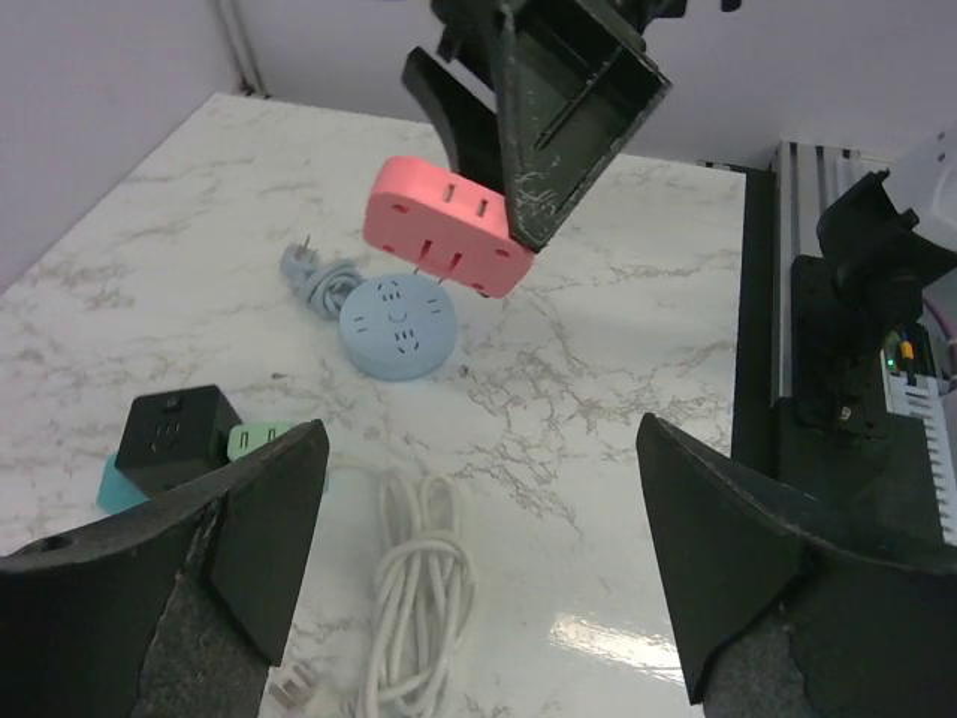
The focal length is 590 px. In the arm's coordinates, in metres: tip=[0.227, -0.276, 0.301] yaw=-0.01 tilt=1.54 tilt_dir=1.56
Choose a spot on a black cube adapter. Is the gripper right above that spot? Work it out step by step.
Black cube adapter: pixel (174, 442)
Spot straight below the gripper: (503, 665)
Gap right in the image ≈ -0.206 m
Gap up in the image ≈ 0.112 m
Image right, in the arm's axes = (cos(yaw), sin(yaw)) = (cos(-0.01), sin(-0.01)) = (1.000, -0.010)
Image up, in the arm's axes = (-sin(yaw), cos(yaw)) = (0.010, 1.000)
Move = gap right × image right + gap up × image up = -0.206 × (1.000, -0.010) + 0.112 × (0.010, 1.000) = (-0.205, 0.114) m
Goal = tip + move = (0.227, -0.276) + (-0.205, 0.114) = (0.022, -0.162) m
Distance to move = √((-0.205)² + 0.114²) = 0.235 m
Lined up (within 0.02 m)? 0.235 ≥ 0.02, so no
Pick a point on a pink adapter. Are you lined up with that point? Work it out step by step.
Pink adapter: pixel (429, 216)
Spot straight below the gripper: (503, 665)
Gap right in the image ≈ -0.019 m
Gap up in the image ≈ 0.096 m
Image right, in the arm's axes = (cos(yaw), sin(yaw)) = (cos(-0.01), sin(-0.01)) = (1.000, -0.010)
Image up, in the arm's axes = (-sin(yaw), cos(yaw)) = (0.010, 1.000)
Move = gap right × image right + gap up × image up = -0.019 × (1.000, -0.010) + 0.096 × (0.010, 1.000) = (-0.018, 0.096) m
Goal = tip + move = (0.227, -0.276) + (-0.018, 0.096) = (0.209, -0.180) m
Distance to move = √((-0.018)² + 0.096²) = 0.098 m
Lined up (within 0.02 m)? 0.098 ≥ 0.02, so no
